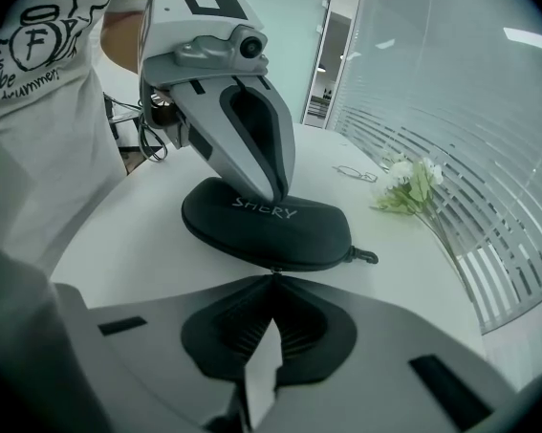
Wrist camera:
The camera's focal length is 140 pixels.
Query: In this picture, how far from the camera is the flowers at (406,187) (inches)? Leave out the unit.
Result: 7.0
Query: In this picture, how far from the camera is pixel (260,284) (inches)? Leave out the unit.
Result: 3.7
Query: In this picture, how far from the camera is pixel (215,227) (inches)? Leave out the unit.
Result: 3.7
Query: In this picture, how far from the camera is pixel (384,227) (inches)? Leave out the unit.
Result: 7.4
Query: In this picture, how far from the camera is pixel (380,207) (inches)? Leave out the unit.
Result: 8.2
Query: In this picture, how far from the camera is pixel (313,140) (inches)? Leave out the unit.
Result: 16.3
